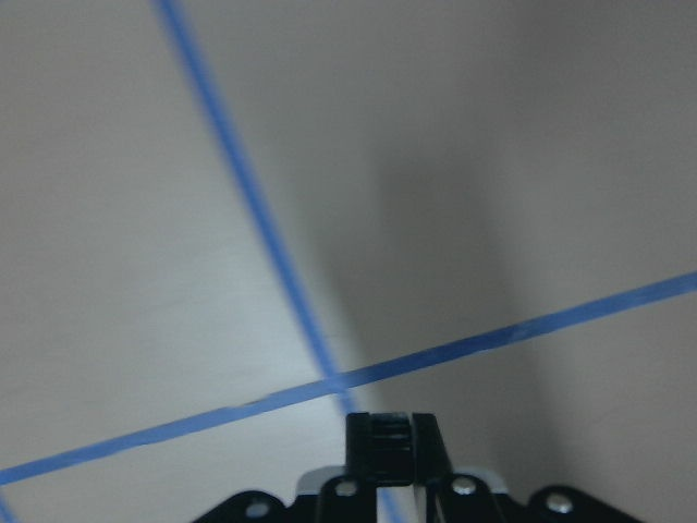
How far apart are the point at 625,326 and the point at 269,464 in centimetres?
21.2

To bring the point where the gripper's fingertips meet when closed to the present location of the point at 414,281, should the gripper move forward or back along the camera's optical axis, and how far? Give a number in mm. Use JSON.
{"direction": "forward", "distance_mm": 102}

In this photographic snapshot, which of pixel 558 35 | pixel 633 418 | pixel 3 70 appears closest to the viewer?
pixel 558 35

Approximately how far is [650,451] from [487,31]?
0.239 m

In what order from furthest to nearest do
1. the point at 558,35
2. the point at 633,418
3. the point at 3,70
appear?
the point at 633,418 → the point at 3,70 → the point at 558,35

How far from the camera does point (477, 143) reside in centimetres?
24.2

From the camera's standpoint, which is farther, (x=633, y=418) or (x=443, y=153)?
(x=633, y=418)

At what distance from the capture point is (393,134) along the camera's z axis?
0.244 meters

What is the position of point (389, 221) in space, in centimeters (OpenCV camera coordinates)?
(1.9, -2.1, 25.5)

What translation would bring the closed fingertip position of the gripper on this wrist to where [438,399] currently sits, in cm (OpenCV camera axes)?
(3.6, 1.7, 11.9)

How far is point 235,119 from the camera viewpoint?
0.809ft

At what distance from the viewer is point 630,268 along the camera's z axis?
25.3 centimetres

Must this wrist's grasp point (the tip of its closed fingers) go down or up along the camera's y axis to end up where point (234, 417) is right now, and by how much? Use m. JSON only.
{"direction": "down", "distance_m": 0.031}

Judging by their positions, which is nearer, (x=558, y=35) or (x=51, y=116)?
(x=558, y=35)

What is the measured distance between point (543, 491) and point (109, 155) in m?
0.243

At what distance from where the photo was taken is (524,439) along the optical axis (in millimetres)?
282

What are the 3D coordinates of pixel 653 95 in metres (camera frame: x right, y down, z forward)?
(0.139, -0.077, 0.231)

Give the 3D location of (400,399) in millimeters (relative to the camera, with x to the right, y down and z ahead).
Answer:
(27, 75, 280)

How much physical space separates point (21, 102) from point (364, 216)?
18.1cm

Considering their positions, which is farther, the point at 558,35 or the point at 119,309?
the point at 119,309

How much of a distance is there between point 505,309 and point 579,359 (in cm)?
4.8

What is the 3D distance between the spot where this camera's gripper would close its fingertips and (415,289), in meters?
0.114

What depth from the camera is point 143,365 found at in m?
0.286

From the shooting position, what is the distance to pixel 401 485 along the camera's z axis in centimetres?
14.9

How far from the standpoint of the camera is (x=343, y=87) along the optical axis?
0.786 ft

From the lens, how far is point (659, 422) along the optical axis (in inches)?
10.77

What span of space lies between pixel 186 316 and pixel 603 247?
0.722 ft
